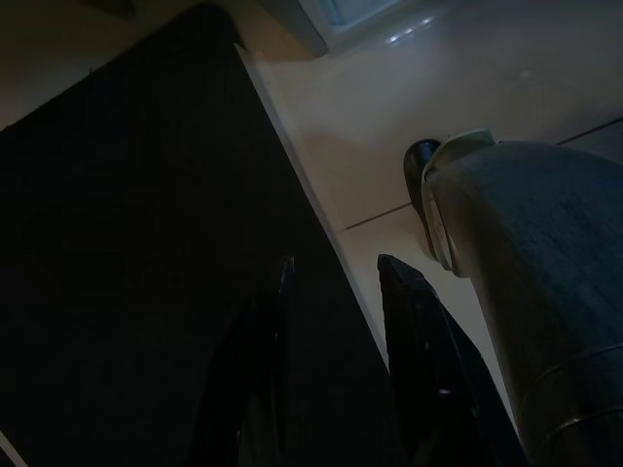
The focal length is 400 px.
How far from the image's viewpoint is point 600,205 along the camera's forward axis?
10.7 cm

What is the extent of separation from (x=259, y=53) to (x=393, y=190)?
273mm

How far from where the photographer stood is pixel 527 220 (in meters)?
0.117

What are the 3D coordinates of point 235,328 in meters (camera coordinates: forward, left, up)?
(0.076, 0.015, -0.018)

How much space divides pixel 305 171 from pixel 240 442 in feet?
1.794

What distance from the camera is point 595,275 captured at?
92mm

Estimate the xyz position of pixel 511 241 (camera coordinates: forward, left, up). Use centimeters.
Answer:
(11.6, -5.7, -0.3)

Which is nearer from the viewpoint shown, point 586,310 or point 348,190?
point 586,310

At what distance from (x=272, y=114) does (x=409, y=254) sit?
0.292 m

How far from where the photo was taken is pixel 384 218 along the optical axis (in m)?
0.597

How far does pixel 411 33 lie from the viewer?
1.717ft

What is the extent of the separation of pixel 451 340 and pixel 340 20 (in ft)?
1.438

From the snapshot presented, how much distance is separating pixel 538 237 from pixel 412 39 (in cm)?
49.5

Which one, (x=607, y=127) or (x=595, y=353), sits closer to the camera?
(x=595, y=353)

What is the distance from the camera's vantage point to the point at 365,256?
24.07 inches

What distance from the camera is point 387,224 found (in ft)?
1.963

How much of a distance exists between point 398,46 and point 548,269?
1.658 feet

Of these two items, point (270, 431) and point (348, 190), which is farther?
point (348, 190)

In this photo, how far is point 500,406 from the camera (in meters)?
0.063

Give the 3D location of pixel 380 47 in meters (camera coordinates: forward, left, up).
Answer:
(0.534, -0.088, 0.250)

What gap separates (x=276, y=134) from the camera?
58.6cm
